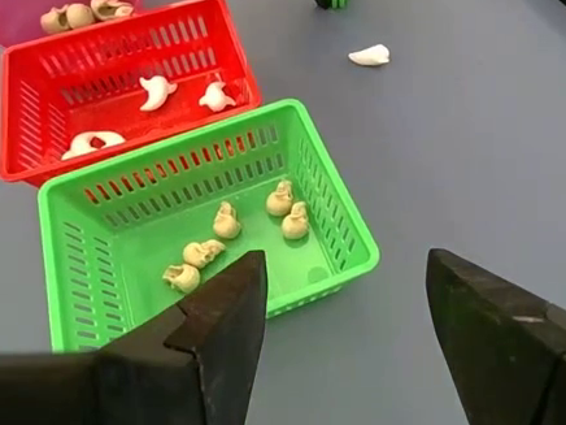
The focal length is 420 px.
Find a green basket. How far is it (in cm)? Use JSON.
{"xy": [129, 207], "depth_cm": 25.3}
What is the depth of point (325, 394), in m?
0.220
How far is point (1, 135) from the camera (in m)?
0.242
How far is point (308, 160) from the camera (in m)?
0.245
